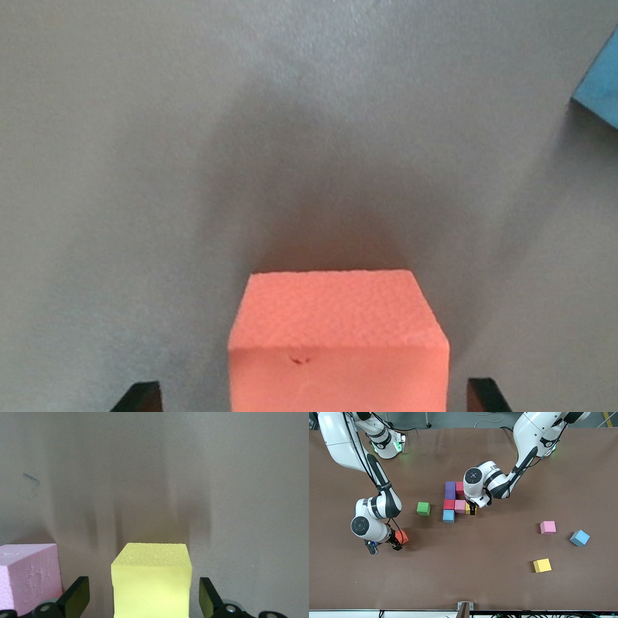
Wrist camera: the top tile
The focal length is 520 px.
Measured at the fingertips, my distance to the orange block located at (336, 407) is 26 millimetres.
